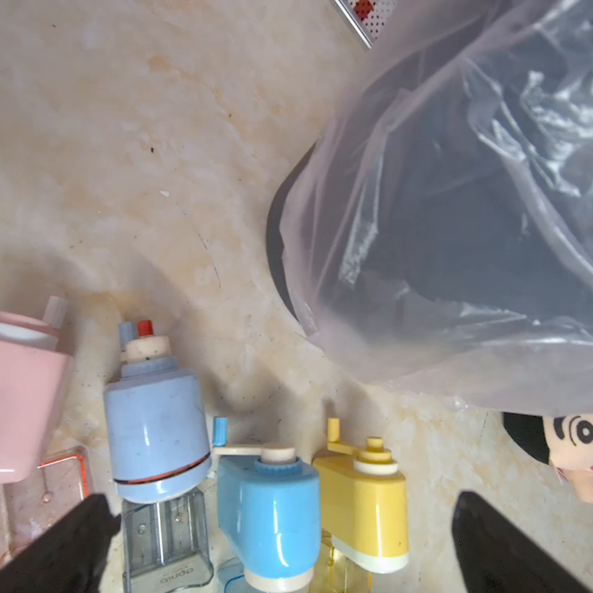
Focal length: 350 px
In gripper coordinates, how is the blue sharpener located at <270, 512> offset from the fingertips? Use a full sentence.
=> Expressed in the hand's own frame, the displacement to the blue sharpener located at <270, 512> is 6 millimetres to the left, 123 millimetres down and 86 millimetres forward.
left or right of the jaws: the yellow sharpener located at <364, 502>
Use a full sentence.
=> To line up with the yellow sharpener located at <364, 502>, the gripper must shift right.
With 70 millimetres more along my pointing direction, would I still be short of the yellow sharpener located at <364, 502>? True or false?
=> True.
